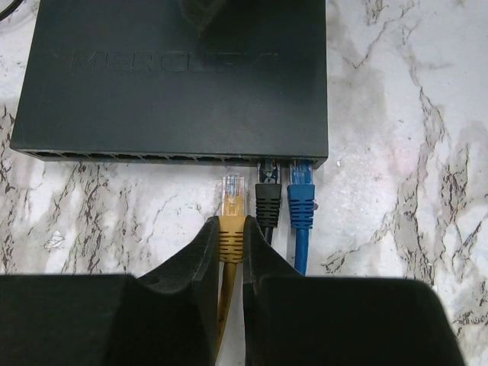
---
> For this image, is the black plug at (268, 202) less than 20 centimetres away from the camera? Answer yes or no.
Yes
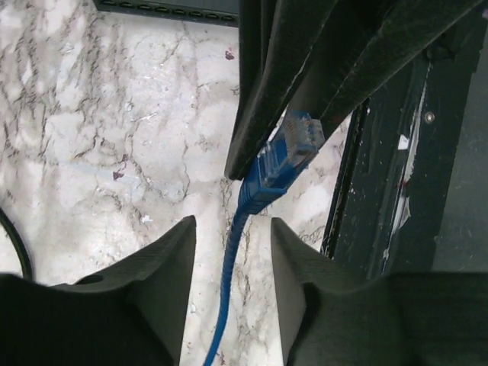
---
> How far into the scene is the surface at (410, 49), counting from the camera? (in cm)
6.7
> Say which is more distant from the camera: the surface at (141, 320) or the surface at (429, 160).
surface at (429, 160)
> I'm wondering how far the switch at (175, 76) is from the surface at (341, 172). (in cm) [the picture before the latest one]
10.2
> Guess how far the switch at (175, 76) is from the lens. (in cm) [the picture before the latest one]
15.3
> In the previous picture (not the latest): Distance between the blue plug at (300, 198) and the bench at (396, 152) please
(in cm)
6.6
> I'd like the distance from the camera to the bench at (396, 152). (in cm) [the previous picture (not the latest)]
16.8
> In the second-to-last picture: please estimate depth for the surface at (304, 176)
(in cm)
14.9
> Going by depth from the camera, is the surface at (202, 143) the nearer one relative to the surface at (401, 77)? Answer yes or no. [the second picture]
Yes
